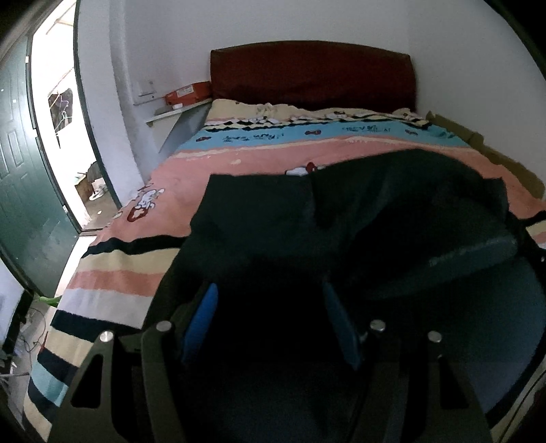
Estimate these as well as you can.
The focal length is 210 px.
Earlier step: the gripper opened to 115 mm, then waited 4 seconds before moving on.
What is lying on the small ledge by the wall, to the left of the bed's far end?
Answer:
It is a small red or orange box.
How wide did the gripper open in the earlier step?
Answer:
The gripper opened to 115 mm.
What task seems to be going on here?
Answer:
Handling a black cloth on a bed, perhaps spreading or folding it.
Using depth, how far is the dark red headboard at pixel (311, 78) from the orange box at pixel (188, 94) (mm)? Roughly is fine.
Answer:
783
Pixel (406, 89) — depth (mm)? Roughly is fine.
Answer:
1024
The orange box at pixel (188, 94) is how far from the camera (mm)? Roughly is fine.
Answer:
1021
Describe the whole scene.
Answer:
A large piece of shiny black fabric is spread over a bed with a colourful striped sheet that has cartoon characters on it. The bed has a dark red headboard against a pale wall, and an open doorway is on the left. Dark gripper parts with blue strips show at the bottom of the view.
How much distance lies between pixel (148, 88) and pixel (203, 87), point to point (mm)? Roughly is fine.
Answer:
381
